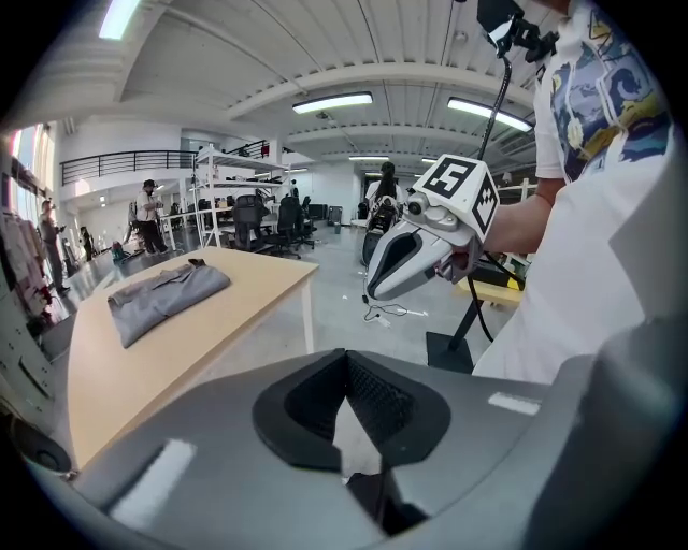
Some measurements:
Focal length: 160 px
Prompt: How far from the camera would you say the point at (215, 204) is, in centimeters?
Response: 202.5 cm

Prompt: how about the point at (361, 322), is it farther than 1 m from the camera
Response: yes

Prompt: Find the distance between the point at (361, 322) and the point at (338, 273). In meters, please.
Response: 1.182 m

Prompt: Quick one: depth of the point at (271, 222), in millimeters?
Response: 3068 mm

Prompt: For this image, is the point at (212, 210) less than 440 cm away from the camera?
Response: yes

